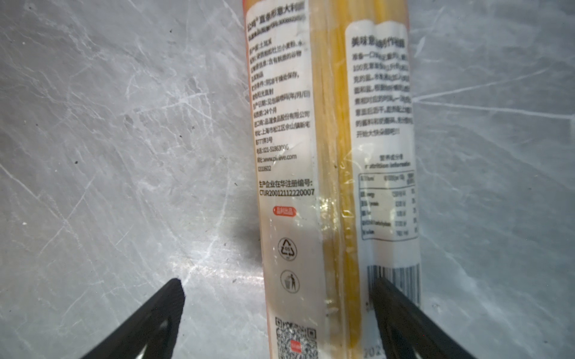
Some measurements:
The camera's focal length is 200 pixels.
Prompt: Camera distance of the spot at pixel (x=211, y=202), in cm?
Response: Approx. 13.2 cm

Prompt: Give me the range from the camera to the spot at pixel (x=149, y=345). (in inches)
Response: Approx. 3.0 in

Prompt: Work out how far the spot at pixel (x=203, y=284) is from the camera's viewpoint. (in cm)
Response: Approx. 13.5 cm

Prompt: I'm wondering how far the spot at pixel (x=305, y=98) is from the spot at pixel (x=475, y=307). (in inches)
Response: Approx. 5.8 in

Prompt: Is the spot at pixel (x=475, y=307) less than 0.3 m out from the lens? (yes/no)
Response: Yes

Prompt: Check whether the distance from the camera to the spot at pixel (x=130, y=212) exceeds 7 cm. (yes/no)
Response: Yes

